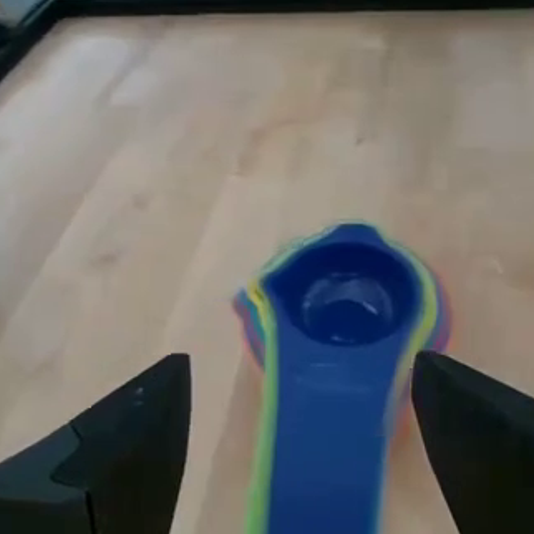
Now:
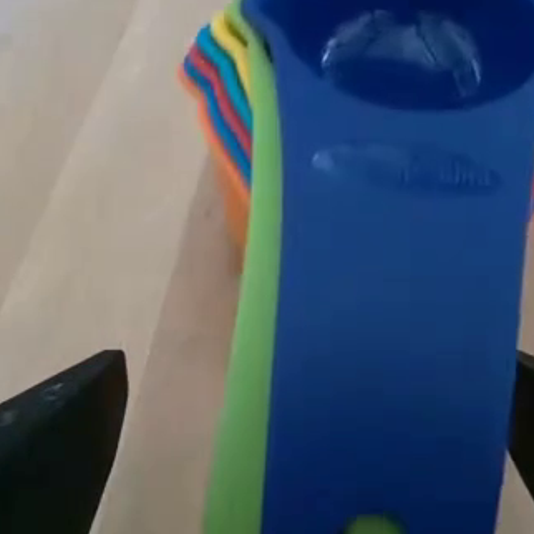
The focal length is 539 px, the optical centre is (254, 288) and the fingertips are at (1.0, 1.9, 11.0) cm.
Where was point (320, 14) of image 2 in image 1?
[302, 280]
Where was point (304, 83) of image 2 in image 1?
[290, 333]
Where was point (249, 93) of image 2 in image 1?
[264, 329]
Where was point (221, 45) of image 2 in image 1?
[250, 299]
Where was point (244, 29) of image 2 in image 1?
[262, 293]
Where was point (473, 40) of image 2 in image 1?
[386, 288]
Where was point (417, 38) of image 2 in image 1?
[357, 287]
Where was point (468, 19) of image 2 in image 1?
[381, 277]
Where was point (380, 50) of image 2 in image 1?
[338, 295]
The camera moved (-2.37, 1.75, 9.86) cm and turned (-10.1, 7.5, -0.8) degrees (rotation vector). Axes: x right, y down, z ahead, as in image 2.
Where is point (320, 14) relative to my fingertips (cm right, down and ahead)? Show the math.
Match in image 1: (302, 280)
Lens distortion: small
Without the rotation = (302, 280) rotated by (10.1, -7.5, 0.8) degrees = (232, 184)
Parallax in y = 184 - 14 = 170 px
Pixels from centre = 184 - 288 = -104 px
Depth = (focal length * move down - pixels from centre * move ahead) / parallax = (539 * 1.75 - (-104) * 9.86) / 170 = (943.25 - (-1025.44)) / 170 = 1968.69 / 170 = 11.6 cm
Right of the camera = (x - centre x) * depth / focal length = (320 - 254) * 11.6 / 539 = 1.4 cm
Down from the camera = (y - centre y) * depth / focal length = (14 - 288) * 11.6 / 539 = -5.9 cm
From the fingertips = (right, down, depth) - fingertips = (1.4, -5.9, 11.6) - (1.0, 1.9, 11.0) = (0.4, -7.8, 0.6) cm
Would closing now pinch that exact spot? no
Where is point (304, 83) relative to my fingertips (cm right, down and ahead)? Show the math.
Match in image 1: (290, 333)
Lens distortion: small
Without the rotation = (290, 333) rotated by (10.1, -7.5, 0.8) degrees = (219, 238)
Parallax in y = 238 - 83 = 155 px
Pixels from centre = 238 - 288 = -50 px
Depth = (focal length * move down - pixels from centre * move ahead) / parallax = (539 * 1.75 - (-50) * 9.86) / 155 = (943.25 - (-493)) / 155 = 1436.25 / 155 = 9.3 cm
Right of the camera = (x - centre x) * depth / focal length = (304 - 254) * 9.3 / 539 = 0.9 cm
Down from the camera = (y - centre y) * depth / focal length = (83 - 288) * 9.3 / 539 = -3.5 cm
From the fingertips = (right, down, depth) - fingertips = (0.9, -3.5, 9.3) - (1.0, 1.9, 11.0) = (-0.1, -5.4, -1.7) cm
Would closing now pinch that exact spot? no
